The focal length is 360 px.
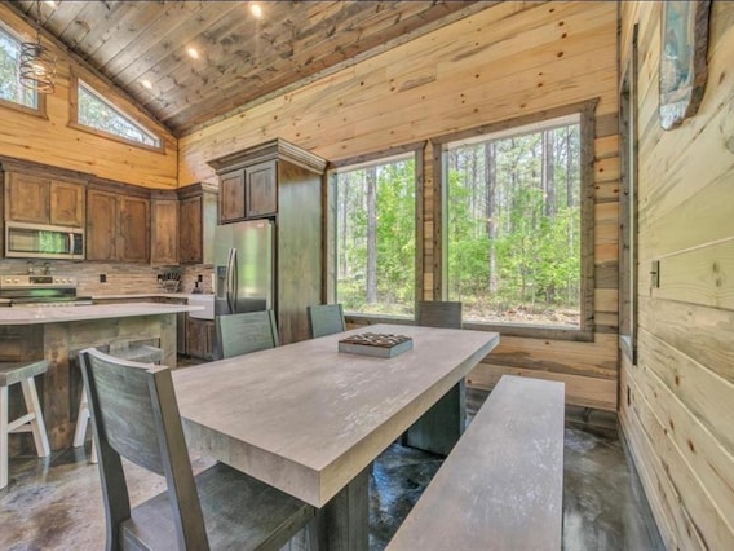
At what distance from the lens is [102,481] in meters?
0.98

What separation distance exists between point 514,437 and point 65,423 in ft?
9.20

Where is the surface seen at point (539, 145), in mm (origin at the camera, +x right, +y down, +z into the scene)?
(1474, -1113, 3115)

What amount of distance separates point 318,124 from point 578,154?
2801 mm

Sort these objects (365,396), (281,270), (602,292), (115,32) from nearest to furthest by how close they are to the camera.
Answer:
(365,396)
(602,292)
(281,270)
(115,32)

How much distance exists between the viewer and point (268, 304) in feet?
12.1

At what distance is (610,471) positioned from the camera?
2.17 metres

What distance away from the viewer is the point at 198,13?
13.0 feet

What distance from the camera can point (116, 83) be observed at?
5481mm

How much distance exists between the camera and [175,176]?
6220 mm

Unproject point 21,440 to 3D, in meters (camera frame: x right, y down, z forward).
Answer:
(-2.23, 1.06, 2.24)

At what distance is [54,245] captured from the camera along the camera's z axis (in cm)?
452

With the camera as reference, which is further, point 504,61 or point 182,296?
point 182,296

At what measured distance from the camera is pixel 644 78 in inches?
73.6

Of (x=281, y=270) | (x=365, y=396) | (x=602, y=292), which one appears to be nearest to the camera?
(x=365, y=396)

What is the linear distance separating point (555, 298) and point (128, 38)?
5.92 metres

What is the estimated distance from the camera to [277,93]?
4.71m

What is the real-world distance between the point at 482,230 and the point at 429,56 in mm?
1820

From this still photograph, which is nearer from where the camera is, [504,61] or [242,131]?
[504,61]

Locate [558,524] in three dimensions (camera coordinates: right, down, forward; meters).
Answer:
(0.52, 0.68, 1.00)

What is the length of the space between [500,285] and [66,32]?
653cm

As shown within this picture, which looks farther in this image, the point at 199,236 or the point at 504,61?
the point at 199,236

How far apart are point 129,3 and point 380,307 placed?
4554mm
